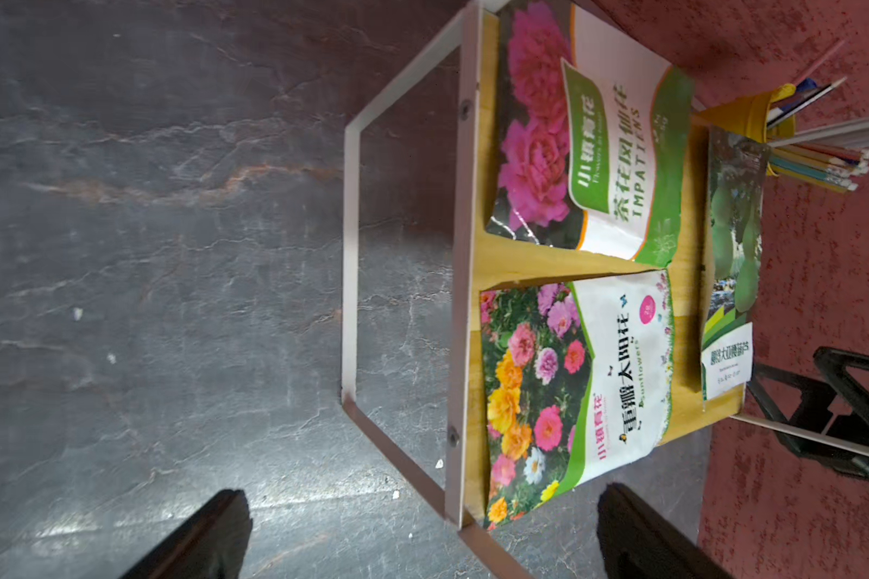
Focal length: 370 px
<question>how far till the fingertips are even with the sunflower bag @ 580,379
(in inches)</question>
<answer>3.3in</answer>
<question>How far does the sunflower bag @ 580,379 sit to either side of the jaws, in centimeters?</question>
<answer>8.0cm to the right</answer>
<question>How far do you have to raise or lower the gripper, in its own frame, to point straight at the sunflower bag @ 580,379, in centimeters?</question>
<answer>3.0cm down</answer>
